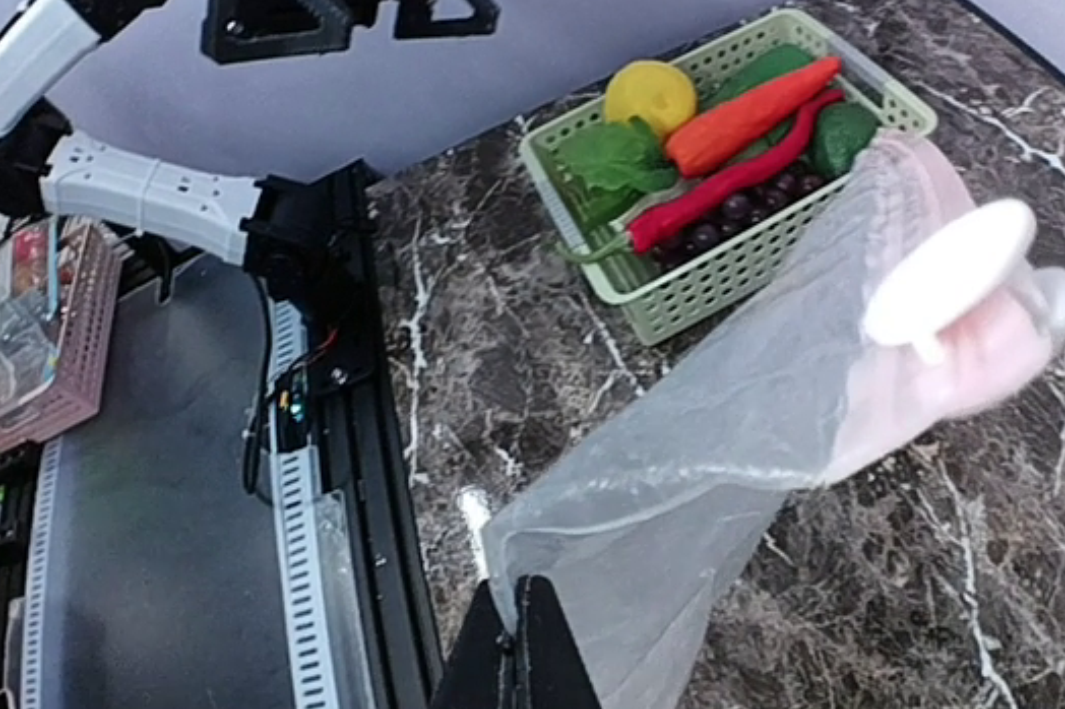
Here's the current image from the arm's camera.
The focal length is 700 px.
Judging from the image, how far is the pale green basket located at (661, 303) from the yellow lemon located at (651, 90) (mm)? 171mm
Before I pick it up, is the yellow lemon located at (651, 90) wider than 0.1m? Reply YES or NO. NO
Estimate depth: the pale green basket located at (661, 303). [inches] 19.1in
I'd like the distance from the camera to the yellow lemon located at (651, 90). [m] 0.533m
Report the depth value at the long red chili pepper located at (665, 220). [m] 0.486m
